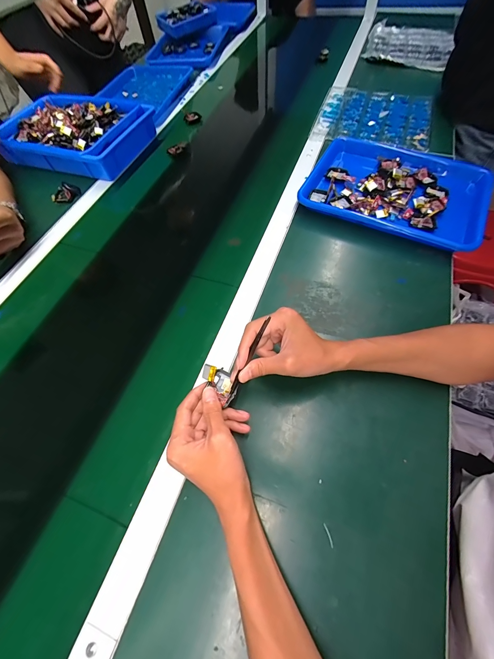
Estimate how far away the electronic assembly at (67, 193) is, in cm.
64.8
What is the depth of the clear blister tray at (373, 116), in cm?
74.5
